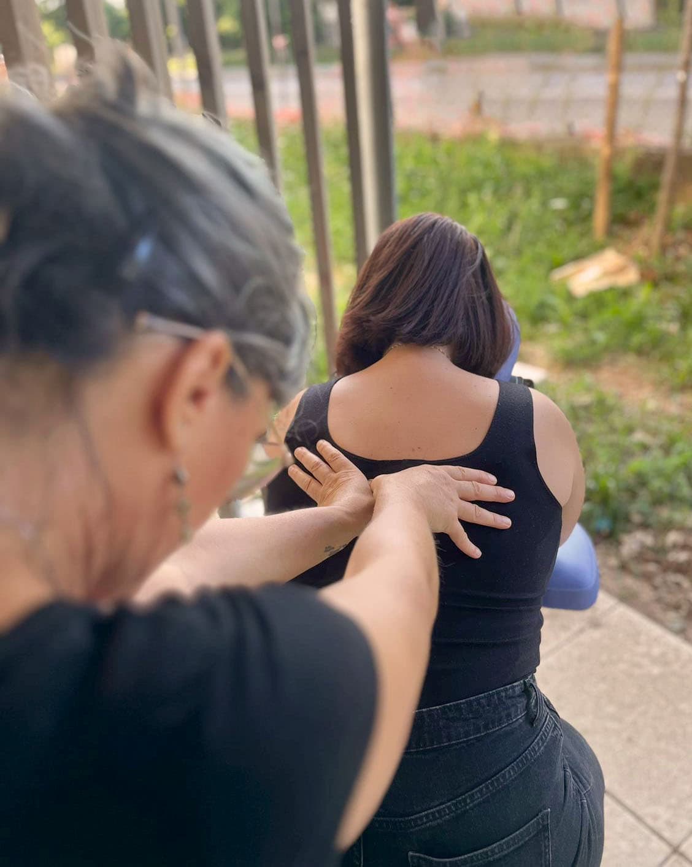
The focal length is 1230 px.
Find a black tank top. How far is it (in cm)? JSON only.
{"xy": [469, 586], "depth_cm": 189.5}
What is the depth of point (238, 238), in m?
1.278
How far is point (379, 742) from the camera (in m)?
1.282
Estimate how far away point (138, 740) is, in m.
1.231
